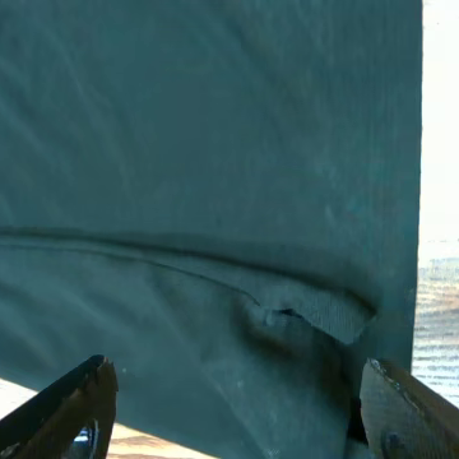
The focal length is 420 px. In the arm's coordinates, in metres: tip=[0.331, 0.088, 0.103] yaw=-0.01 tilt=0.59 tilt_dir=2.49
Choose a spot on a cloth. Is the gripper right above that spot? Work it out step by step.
Cloth: at (126, 166)
Where the gripper would land: (351, 283)
Offset right in the image: about -0.141 m
Offset up in the image: about 0.059 m
Image right, in the arm's axes = (cos(yaw), sin(yaw)) = (cos(-0.01), sin(-0.01)) = (1.000, -0.010)
Image up, in the arm's axes = (-sin(yaw), cos(yaw)) = (0.010, 1.000)
Move = offset right * image right + offset up * image up = -0.141 * (1.000, -0.010) + 0.059 * (0.010, 1.000) = (-0.140, 0.060) m
Target = tip + move = (0.331, 0.088) + (-0.140, 0.060) = (0.191, 0.148) m
Length of the move = sqrt((-0.140)^2 + 0.060^2) = 0.152 m
Lined up (within 0.02 m)? 0.152 >= 0.02, so no
